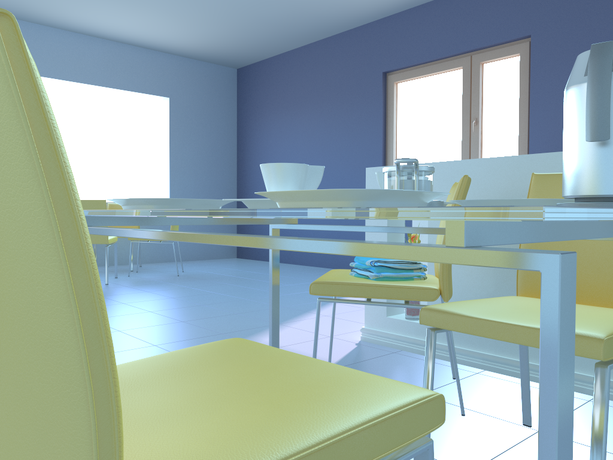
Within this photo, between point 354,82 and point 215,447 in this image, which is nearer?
point 215,447

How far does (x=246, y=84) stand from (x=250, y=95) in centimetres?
18

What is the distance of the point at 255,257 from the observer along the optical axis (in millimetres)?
6761

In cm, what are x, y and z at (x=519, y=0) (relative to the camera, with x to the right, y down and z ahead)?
(167, -179, 415)

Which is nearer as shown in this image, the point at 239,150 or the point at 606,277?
the point at 606,277

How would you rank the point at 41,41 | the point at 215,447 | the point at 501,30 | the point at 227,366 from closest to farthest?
the point at 215,447
the point at 227,366
the point at 501,30
the point at 41,41

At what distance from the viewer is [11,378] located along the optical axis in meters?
0.40

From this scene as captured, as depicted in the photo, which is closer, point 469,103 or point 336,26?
point 469,103

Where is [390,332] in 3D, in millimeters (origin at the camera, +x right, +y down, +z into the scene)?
(370, 453, 2354)

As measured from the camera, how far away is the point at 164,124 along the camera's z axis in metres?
6.46

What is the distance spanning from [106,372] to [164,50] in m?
6.46

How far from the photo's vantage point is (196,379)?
66 centimetres

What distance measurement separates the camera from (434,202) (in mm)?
890

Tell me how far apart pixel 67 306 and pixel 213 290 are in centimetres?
378

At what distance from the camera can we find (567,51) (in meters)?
3.89

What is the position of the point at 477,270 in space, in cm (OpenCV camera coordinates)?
(65, 15, 203)

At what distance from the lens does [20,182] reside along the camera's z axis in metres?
0.33

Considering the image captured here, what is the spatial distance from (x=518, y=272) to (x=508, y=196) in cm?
60

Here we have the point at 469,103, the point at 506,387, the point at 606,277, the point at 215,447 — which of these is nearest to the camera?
the point at 215,447

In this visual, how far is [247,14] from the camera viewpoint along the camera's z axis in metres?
5.10

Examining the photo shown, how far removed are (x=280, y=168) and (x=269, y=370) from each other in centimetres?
39

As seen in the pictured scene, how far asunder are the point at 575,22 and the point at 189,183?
4.46m

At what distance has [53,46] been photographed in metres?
5.48
